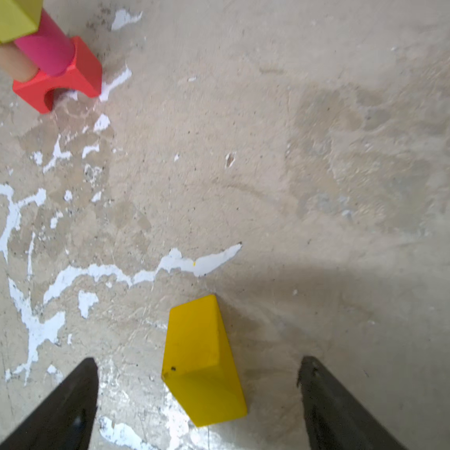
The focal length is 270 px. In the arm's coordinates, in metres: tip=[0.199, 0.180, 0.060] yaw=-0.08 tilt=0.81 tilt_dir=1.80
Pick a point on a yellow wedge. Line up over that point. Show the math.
Yellow wedge: pixel (190, 334)
Going straight down, the gripper lands at: (212, 359)
Offset right in the image ≈ -0.014 m
Offset up in the image ≈ 0.009 m
Image right, in the arm's axes = (cos(yaw), sin(yaw)) = (cos(-0.08), sin(-0.08)) = (0.997, -0.080)
Image up, in the arm's axes = (-sin(yaw), cos(yaw)) = (0.080, 0.997)
Move = offset right × image right + offset up × image up = -0.014 × (0.997, -0.080) + 0.009 × (0.080, 0.997) = (-0.013, 0.010) m
New position = tip + move = (0.199, 0.180) + (-0.013, 0.010) = (0.186, 0.190) m
Length of the move = √((-0.013)² + 0.010²) = 0.016 m
Lined up before moving (within 0.02 m)? 0.016 < 0.02, so yes
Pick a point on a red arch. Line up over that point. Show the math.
Red arch: pixel (66, 82)
Going straight down, the gripper lands at: (212, 359)
Offset right in the image ≈ -0.113 m
Offset up in the image ≈ 0.176 m
Image right, in the arm's axes = (cos(yaw), sin(yaw)) = (cos(-0.08), sin(-0.08)) = (0.997, -0.080)
Image up, in the arm's axes = (-sin(yaw), cos(yaw)) = (0.080, 0.997)
Move = offset right × image right + offset up × image up = -0.113 × (0.997, -0.080) + 0.176 × (0.080, 0.997) = (-0.099, 0.185) m
New position = tip + move = (0.199, 0.180) + (-0.099, 0.185) = (0.100, 0.365) m
Length of the move = √((-0.099)² + 0.185²) = 0.210 m
Lined up before moving (within 0.02 m)? 0.210 ≥ 0.02, so no
